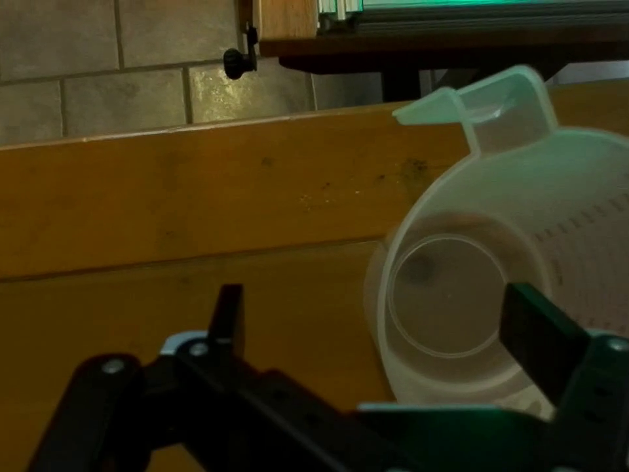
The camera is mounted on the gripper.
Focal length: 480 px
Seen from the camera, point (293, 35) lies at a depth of 18.0 inches.
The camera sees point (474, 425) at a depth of 3.7 inches.
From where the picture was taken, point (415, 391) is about 10.8 inches away.
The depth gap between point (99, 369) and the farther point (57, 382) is 7.2 inches.
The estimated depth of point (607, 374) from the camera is 4.0 inches.
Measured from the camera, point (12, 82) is 48.1 inches away.
